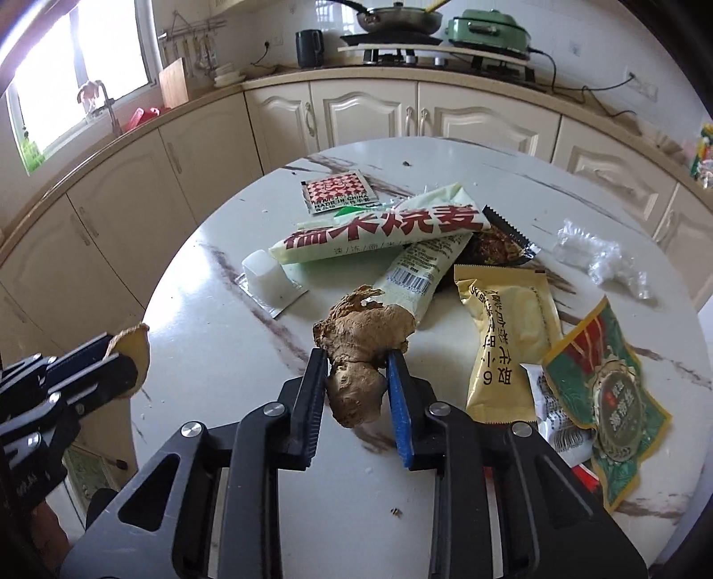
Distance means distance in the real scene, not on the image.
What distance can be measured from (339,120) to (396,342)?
37.34 inches

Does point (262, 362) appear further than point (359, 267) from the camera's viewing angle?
No

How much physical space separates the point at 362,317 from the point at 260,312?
0.085 m

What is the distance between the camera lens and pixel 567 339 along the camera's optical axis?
11.4 cm

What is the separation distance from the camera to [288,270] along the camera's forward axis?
0.644ft

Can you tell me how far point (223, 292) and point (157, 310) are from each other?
2.48 inches

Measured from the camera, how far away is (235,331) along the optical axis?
0.164 metres

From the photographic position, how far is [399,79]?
62.5cm

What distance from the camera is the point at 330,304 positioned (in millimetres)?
172

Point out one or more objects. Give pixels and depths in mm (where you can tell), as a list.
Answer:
- red checkered sachet [338,191]: 257 mm
- green-red wrapper [611,401]
- pale green packet [379,227]: 167 mm
- yellow sachet [508,338]: 126 mm
- larger ginger root [361,351]: 109 mm
- table [214,356]: 153 mm

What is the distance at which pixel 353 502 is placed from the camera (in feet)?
0.314

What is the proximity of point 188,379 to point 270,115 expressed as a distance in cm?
117.8

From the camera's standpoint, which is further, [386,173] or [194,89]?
[194,89]

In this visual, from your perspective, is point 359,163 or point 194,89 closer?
point 359,163

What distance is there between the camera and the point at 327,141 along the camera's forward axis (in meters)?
0.939

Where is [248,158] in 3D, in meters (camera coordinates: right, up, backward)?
(-0.493, 0.610, -1.150)

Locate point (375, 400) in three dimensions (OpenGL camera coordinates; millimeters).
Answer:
(9, -44, -99)

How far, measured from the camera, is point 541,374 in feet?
0.356
